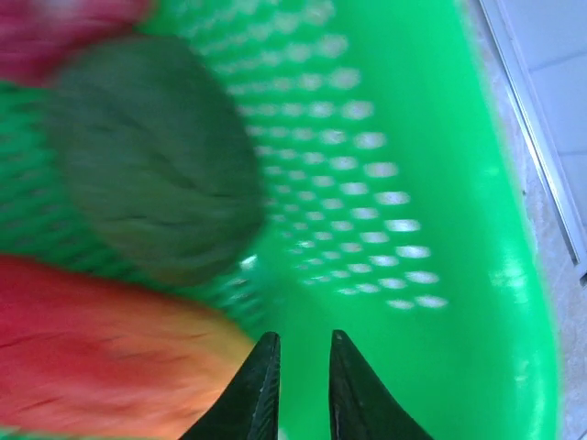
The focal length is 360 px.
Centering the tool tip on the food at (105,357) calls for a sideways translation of 3.0 inches left.
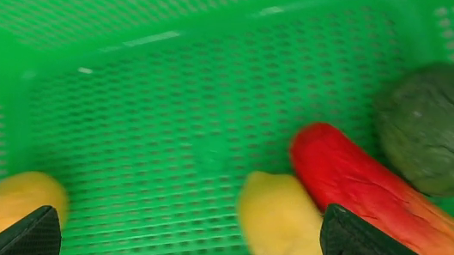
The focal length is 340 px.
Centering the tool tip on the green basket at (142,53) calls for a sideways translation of 1.4 inches left.
